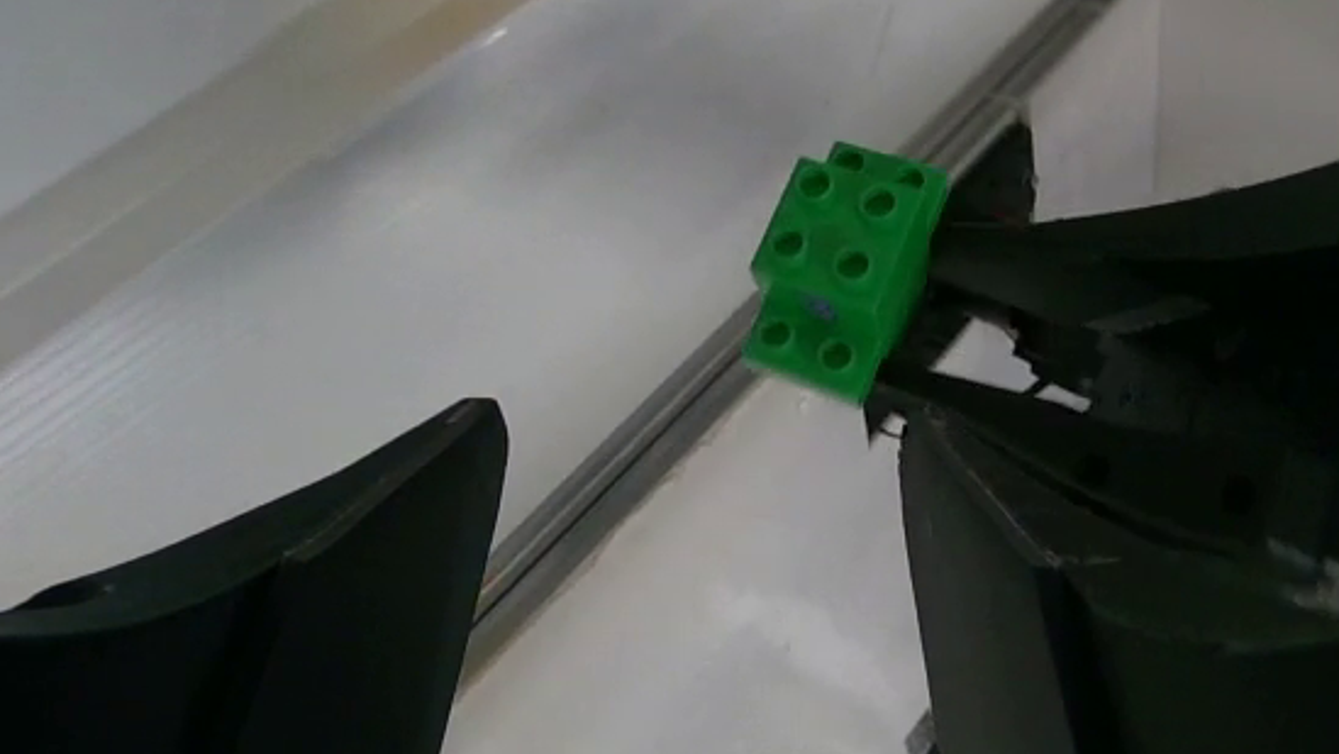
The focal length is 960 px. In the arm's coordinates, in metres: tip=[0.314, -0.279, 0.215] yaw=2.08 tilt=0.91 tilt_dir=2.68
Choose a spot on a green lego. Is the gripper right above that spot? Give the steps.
Green lego: at (842, 259)
Spot straight below the gripper: (214, 181)
Error right in the image ≈ 0.077 m
Error up in the image ≈ -0.002 m
Image right, in the arm's axes = (cos(yaw), sin(yaw)) = (cos(2.08), sin(2.08)) = (-0.487, 0.873)
Image up, in the arm's axes = (-sin(yaw), cos(yaw)) = (-0.873, -0.487)
Move = error right × image right + error up × image up = 0.077 × (-0.487, 0.873) + (-0.002) × (-0.873, -0.487) = (-0.036, 0.068) m
Target = tip + move = (0.314, -0.279) + (-0.036, 0.068) = (0.278, -0.211) m
Distance to move = √((-0.036)² + 0.068²) = 0.077 m
Lined up (within 0.02 m)? 0.077 ≥ 0.02, so no
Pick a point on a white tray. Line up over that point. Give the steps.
White tray: at (208, 64)
Spot straight below the gripper: (214, 181)
Error right in the image ≈ 0.004 m
Error up in the image ≈ 0.032 m
Image right, in the arm's axes = (cos(yaw), sin(yaw)) = (cos(2.08), sin(2.08)) = (-0.487, 0.873)
Image up, in the arm's axes = (-sin(yaw), cos(yaw)) = (-0.873, -0.487)
Move = error right × image right + error up × image up = 0.004 × (-0.487, 0.873) + 0.032 × (-0.873, -0.487) = (-0.030, -0.012) m
Target = tip + move = (0.314, -0.279) + (-0.030, -0.012) = (0.284, -0.291) m
Distance to move = √((-0.030)² + (-0.012)²) = 0.032 m
Lined up before moving (within 0.02 m)? 0.032 ≥ 0.02, so no
